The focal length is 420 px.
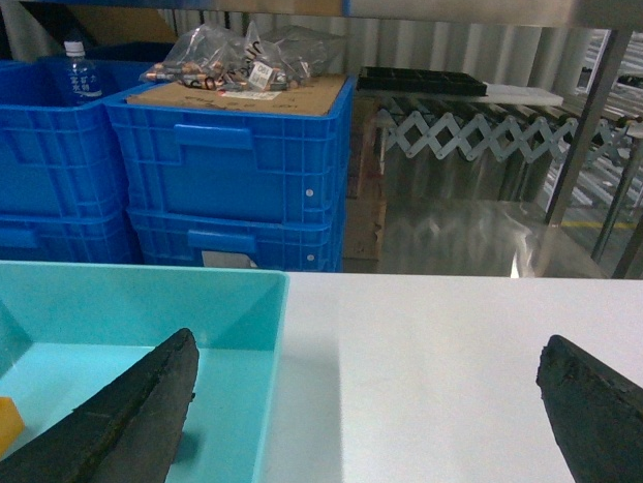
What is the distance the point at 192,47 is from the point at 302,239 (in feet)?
1.354

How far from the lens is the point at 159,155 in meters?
0.594

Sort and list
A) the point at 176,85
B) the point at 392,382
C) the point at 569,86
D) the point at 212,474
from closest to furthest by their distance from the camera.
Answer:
the point at 212,474
the point at 392,382
the point at 176,85
the point at 569,86

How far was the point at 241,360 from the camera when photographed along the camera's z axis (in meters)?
0.428

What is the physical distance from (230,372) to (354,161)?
69.3 cm

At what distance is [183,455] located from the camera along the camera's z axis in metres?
0.337

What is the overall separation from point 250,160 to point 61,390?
13.68 inches

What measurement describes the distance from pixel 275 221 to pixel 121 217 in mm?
240

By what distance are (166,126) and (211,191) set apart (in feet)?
0.346

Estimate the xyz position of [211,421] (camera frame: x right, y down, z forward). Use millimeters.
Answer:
(-98, 160, 366)

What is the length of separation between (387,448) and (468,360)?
0.497ft

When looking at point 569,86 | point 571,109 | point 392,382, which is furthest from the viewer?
point 569,86

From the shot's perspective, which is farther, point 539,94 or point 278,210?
point 539,94

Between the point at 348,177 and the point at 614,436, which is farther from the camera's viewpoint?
the point at 348,177

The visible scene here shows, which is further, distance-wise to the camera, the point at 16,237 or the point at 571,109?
the point at 571,109

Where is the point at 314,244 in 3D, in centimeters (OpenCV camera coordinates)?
(-1.1, 0.6, 62.9)

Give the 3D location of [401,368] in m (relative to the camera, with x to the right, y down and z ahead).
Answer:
(0.085, 0.137, 0.440)

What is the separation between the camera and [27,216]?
61.3 centimetres

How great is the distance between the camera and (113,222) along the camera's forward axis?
0.631 m

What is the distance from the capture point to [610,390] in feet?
0.260

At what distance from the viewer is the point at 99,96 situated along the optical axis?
0.869 m

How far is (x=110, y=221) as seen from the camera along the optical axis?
62.6 centimetres

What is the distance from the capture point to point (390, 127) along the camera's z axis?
144.6 cm
